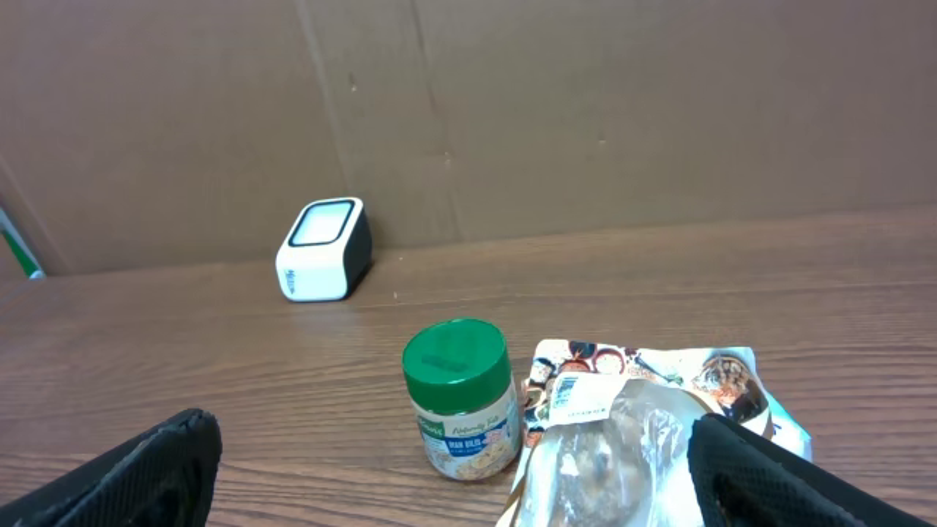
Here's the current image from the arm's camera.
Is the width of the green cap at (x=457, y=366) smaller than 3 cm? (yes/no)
no

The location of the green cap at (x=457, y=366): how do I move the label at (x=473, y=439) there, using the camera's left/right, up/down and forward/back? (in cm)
left 1.0 cm, up 4.5 cm, back 0.7 cm

